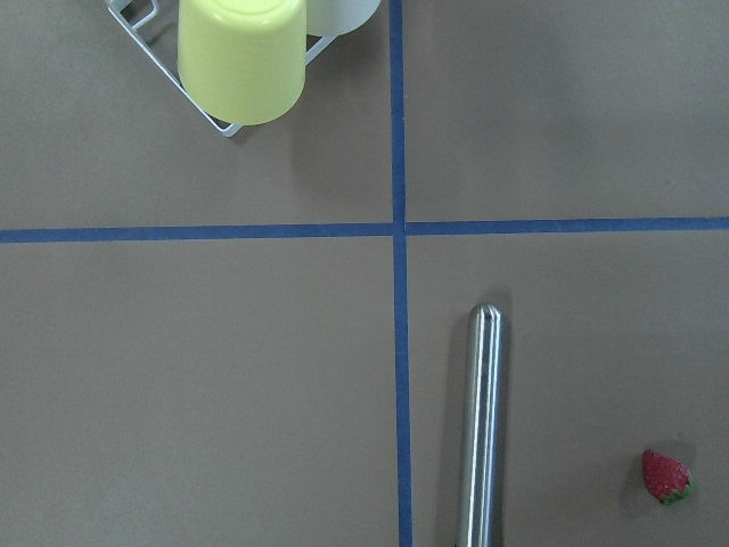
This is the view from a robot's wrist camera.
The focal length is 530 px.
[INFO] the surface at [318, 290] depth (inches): 16
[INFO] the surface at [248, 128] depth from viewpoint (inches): 16
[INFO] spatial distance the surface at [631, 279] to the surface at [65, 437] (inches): 17
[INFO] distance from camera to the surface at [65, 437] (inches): 16
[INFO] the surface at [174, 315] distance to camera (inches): 16
